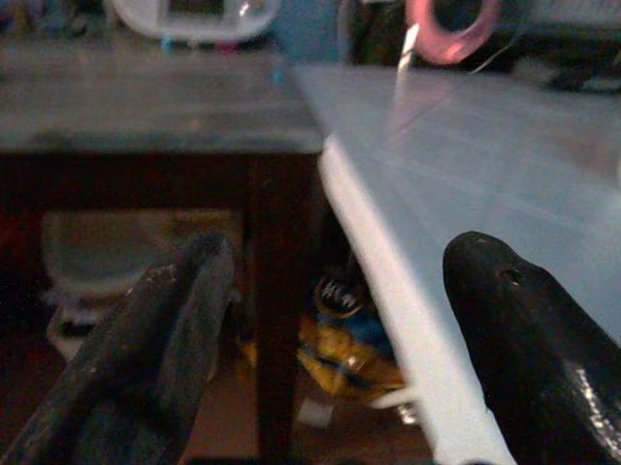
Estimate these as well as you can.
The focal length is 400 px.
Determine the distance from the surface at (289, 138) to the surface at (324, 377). Approximately 23.7 inches.
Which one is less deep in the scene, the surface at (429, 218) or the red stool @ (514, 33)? Not in this picture.
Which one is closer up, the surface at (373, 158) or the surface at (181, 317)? The surface at (181, 317).
